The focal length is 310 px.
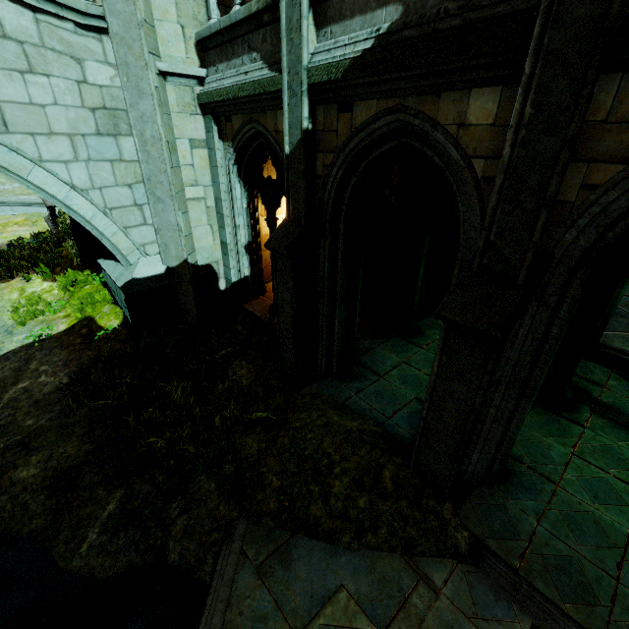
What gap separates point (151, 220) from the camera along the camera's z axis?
22.7 ft

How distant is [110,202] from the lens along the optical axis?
633 cm

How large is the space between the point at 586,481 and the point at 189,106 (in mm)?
9543

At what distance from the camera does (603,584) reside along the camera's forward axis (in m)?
3.57

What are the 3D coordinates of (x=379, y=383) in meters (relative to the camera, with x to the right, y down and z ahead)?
(1.35, 1.43, 6.51)

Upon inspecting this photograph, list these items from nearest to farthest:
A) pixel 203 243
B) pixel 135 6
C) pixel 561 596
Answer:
pixel 561 596 → pixel 135 6 → pixel 203 243

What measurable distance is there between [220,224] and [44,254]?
7857 millimetres

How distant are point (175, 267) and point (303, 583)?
20.5 feet

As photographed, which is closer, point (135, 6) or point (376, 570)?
point (376, 570)

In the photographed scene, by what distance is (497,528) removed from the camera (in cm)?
404

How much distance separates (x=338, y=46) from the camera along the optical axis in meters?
3.81

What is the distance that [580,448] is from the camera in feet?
16.8

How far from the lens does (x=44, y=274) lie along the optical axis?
30.5 feet

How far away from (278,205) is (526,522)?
649 cm

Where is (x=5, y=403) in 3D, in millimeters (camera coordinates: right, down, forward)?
(-6131, 1764, 6238)

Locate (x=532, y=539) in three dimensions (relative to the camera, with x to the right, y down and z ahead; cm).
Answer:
(274, 282, 395)

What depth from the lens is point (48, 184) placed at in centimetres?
561

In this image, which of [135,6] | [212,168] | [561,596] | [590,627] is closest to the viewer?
[590,627]

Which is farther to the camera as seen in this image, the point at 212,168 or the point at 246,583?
the point at 212,168

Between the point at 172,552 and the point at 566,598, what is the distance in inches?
186

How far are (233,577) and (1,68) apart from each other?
7.94 m

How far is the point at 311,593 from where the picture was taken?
3605mm

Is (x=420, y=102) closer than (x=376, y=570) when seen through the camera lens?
Yes
